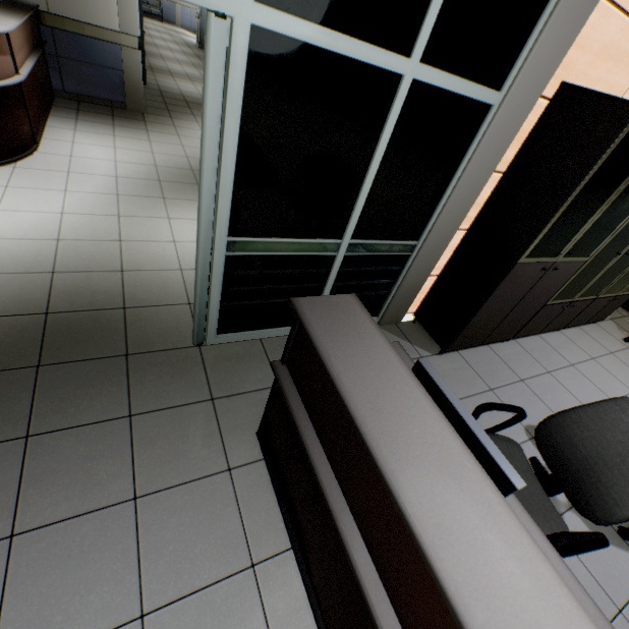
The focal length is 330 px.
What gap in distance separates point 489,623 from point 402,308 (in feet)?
9.08

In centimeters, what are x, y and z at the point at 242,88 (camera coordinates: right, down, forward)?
(-33, -104, 150)

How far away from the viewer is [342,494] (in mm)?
1253

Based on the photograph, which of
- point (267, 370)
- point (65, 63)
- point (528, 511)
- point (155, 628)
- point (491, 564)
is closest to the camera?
point (491, 564)

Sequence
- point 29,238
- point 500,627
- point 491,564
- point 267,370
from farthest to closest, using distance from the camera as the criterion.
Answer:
point 29,238, point 267,370, point 491,564, point 500,627

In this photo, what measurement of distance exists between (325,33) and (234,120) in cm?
56

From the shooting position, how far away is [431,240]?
2760mm

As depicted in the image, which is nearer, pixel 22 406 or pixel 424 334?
pixel 22 406

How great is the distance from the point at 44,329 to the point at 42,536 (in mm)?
1386

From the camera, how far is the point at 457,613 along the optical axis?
71 centimetres

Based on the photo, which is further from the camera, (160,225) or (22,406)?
(160,225)

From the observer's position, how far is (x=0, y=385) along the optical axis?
1939 mm

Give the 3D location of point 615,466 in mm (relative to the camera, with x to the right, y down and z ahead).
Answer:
(1399, 709, 1521)

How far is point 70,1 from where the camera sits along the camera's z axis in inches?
196

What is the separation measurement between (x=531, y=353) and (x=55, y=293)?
4746mm

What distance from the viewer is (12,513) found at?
60.3 inches

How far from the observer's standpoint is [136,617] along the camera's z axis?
1.40m

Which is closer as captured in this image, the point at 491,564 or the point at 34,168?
the point at 491,564

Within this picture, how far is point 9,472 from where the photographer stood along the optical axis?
5.39 feet

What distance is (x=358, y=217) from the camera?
92.2 inches

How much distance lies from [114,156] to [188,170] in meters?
0.98

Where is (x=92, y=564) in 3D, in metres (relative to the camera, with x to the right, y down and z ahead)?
(-1.02, 1.15, 1.48)

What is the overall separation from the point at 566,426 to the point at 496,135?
190 cm
